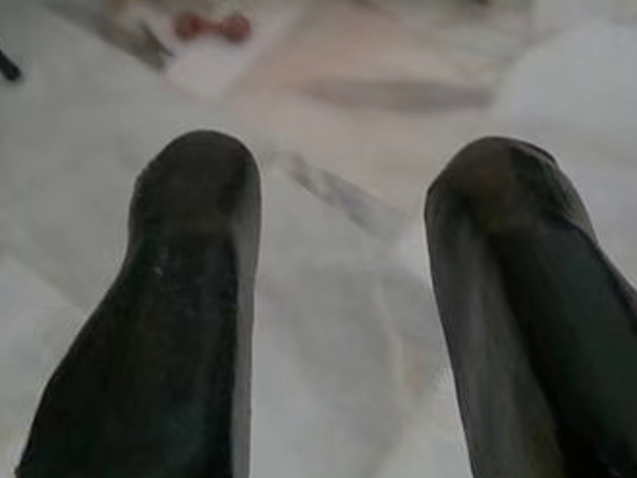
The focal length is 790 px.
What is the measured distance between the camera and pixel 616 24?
1056 mm

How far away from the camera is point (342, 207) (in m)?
0.924

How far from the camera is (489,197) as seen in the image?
0.277 feet

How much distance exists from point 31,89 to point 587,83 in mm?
747

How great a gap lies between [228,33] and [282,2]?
0.329 feet

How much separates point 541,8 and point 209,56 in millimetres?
471

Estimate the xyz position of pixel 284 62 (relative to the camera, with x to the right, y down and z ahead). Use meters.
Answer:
(-0.046, -0.240, 1.048)

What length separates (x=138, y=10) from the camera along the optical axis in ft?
3.684

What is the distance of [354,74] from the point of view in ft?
3.382

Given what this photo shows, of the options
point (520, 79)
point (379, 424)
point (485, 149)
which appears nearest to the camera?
point (485, 149)

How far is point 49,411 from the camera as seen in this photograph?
6.4 cm

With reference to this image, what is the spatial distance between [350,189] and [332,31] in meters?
0.270

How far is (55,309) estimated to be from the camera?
2.871ft

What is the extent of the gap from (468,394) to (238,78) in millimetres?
985

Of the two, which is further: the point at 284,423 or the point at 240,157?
the point at 284,423

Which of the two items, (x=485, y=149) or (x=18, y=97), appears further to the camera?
(x=18, y=97)

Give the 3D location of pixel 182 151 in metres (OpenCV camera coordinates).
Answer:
(-0.018, -0.011, 0.100)

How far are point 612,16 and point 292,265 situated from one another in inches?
22.83

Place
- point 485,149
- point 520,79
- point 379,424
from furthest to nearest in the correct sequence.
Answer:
point 520,79 > point 379,424 > point 485,149

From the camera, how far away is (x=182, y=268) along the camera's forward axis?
0.234ft

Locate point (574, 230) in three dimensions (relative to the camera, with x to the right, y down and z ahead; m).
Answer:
(0.025, -0.001, 0.078)

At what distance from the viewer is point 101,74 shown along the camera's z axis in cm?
105.8

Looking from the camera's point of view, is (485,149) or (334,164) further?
(334,164)
